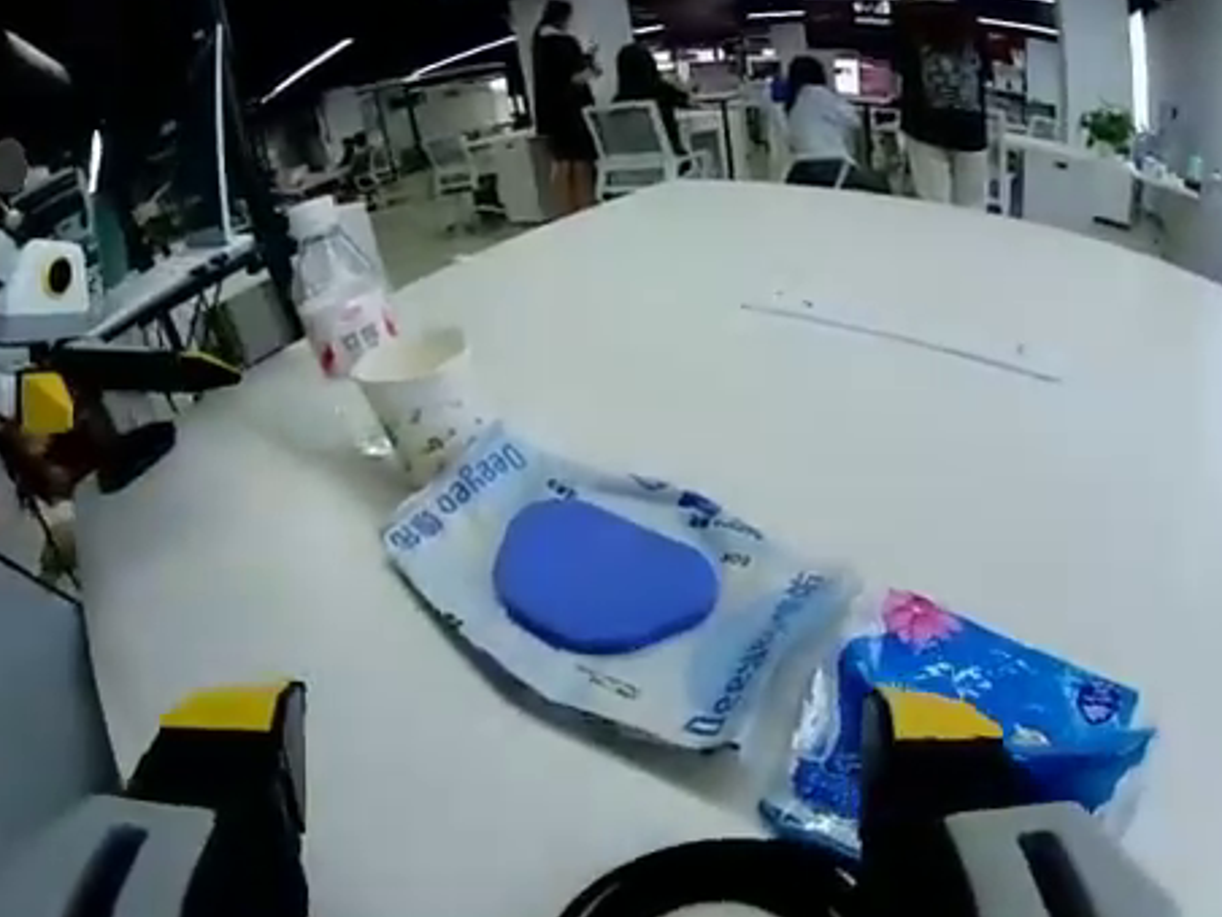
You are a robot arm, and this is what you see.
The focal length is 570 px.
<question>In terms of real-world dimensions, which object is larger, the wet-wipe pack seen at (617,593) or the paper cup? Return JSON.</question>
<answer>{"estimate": "wet-wipe pack"}</answer>
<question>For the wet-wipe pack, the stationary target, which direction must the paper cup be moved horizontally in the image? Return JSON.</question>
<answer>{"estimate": "right"}</answer>
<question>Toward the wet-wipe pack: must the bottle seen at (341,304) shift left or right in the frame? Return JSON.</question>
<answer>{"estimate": "right"}</answer>
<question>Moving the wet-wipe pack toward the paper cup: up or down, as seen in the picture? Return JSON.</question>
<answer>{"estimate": "up"}</answer>
